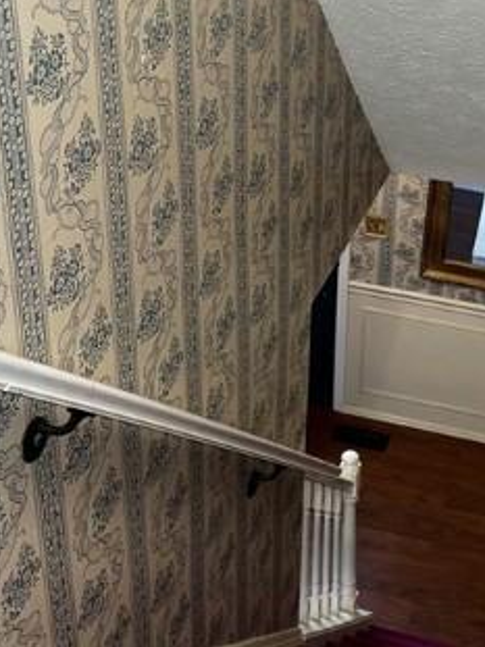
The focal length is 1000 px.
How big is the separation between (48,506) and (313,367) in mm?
4525

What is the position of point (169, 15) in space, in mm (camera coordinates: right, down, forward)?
(-135, -572, 1834)

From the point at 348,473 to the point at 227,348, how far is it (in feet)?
4.47

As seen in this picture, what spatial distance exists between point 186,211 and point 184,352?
355 millimetres

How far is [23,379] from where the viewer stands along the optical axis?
4.75 feet

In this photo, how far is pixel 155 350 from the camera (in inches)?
84.1

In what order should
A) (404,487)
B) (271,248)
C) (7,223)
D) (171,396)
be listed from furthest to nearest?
(404,487), (271,248), (171,396), (7,223)

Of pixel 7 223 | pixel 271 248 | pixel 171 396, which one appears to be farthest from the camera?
pixel 271 248

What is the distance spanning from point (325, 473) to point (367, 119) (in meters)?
1.17

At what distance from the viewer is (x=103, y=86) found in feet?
5.46

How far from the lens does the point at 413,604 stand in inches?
192

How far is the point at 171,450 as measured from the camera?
2356 mm

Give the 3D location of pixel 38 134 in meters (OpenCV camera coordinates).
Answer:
(-0.30, -0.28, 1.51)

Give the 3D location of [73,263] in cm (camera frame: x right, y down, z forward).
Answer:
(-28, -10, 171)

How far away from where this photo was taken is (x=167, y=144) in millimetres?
1953

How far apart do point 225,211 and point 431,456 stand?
384 cm

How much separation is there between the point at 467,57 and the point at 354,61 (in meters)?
0.37

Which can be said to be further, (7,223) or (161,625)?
(161,625)

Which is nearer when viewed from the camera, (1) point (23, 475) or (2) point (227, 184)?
(1) point (23, 475)

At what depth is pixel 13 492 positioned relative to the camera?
1689mm

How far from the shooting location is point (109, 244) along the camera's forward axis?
1.82m

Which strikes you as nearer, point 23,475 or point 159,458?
point 23,475

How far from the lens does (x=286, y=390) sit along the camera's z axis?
3.15 meters
